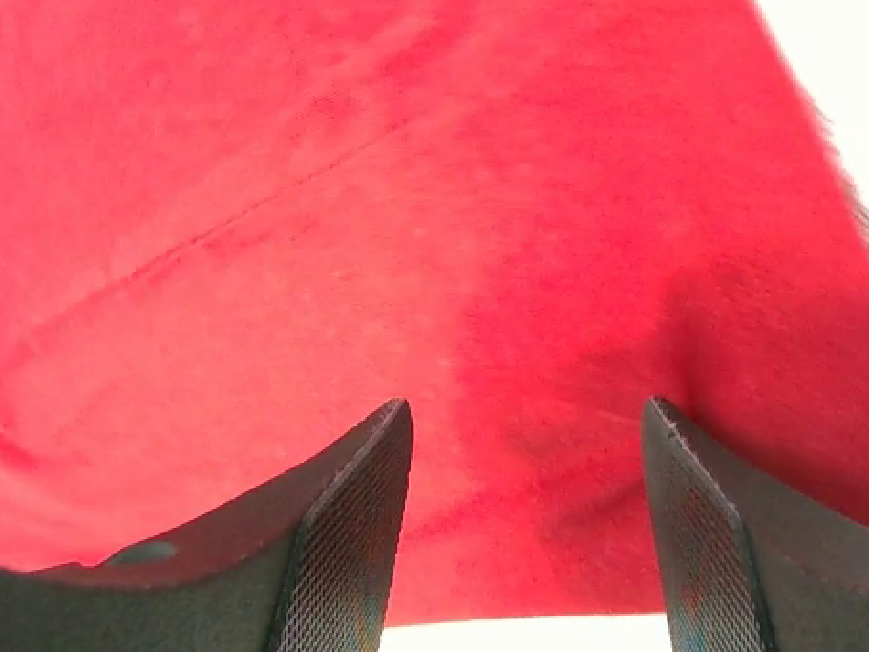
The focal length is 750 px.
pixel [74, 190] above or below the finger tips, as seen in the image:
Above
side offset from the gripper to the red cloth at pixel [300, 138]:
Left: 54 mm
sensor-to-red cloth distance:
179 mm
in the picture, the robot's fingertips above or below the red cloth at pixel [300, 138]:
Below
